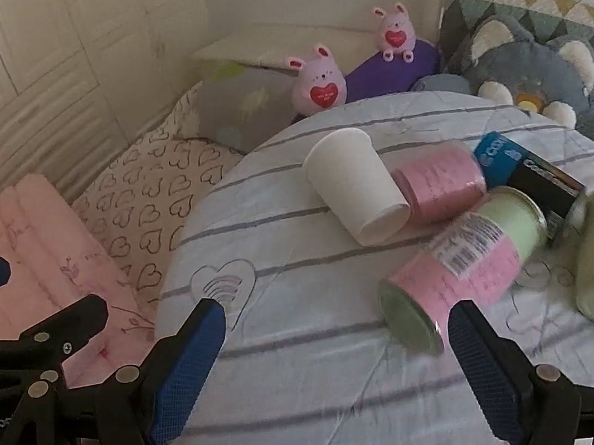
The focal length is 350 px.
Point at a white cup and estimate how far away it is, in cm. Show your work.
Position in the image: (342, 166)
Opposite edges: (326, 136), (385, 239)
Span in the image = sqrt((385 - 326)^2 + (239 - 136)^2) = 119 px
Physical span ≈ 10.3 cm
Distance = focal length * physical span / span in the image = 350 * 10.3 / 119 = 30.3 cm
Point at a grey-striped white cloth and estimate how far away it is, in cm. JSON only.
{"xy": [334, 440], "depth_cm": 19.4}
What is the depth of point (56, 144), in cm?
124.5
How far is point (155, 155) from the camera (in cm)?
119.0
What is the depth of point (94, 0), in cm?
110.3
